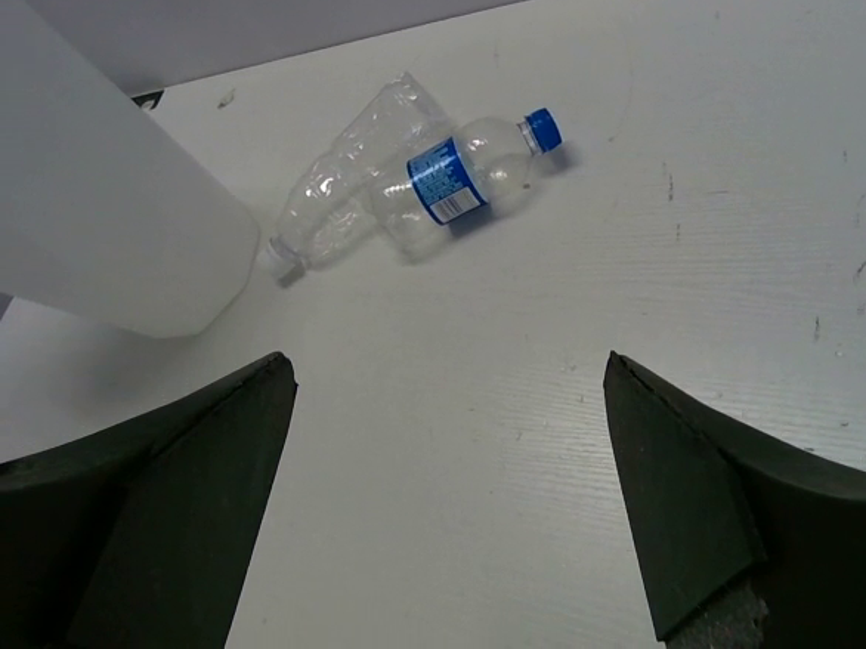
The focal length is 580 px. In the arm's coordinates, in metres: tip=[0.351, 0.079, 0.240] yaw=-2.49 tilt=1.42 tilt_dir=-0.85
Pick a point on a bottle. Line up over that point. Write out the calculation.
Bottle: pixel (478, 169)
Going straight down, the gripper lands at: (630, 512)
Gap right in the image ≈ -0.073 m
Gap up in the image ≈ 0.242 m
Image right, in the arm's axes = (cos(yaw), sin(yaw)) = (cos(-2.49), sin(-2.49)) = (-0.795, -0.606)
Image up, in the arm's axes = (-sin(yaw), cos(yaw)) = (0.606, -0.795)
Move = gap right × image right + gap up × image up = -0.073 × (-0.795, -0.606) + 0.242 × (0.606, -0.795) = (0.205, -0.148) m
Goal = tip + move = (0.351, 0.079) + (0.205, -0.148) = (0.556, -0.069) m
Distance to move = √(0.205² + (-0.148)²) = 0.253 m
Already lined up (within 0.02 m)? 0.253 ≥ 0.02, so no
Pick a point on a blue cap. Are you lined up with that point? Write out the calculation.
Blue cap: pixel (543, 124)
Going straight down, the gripper lands at: (630, 512)
Gap right in the image ≈ -0.020 m
Gap up in the image ≈ 0.264 m
Image right, in the arm's axes = (cos(yaw), sin(yaw)) = (cos(-2.49), sin(-2.49)) = (-0.795, -0.606)
Image up, in the arm's axes = (-sin(yaw), cos(yaw)) = (0.606, -0.795)
Move = gap right × image right + gap up × image up = -0.020 × (-0.795, -0.606) + 0.264 × (0.606, -0.795) = (0.176, -0.198) m
Goal = tip + move = (0.351, 0.079) + (0.176, -0.198) = (0.527, -0.119) m
Distance to move = √(0.176² + (-0.198)²) = 0.265 m
Lined up (within 0.02 m)? 0.265 ≥ 0.02, so no
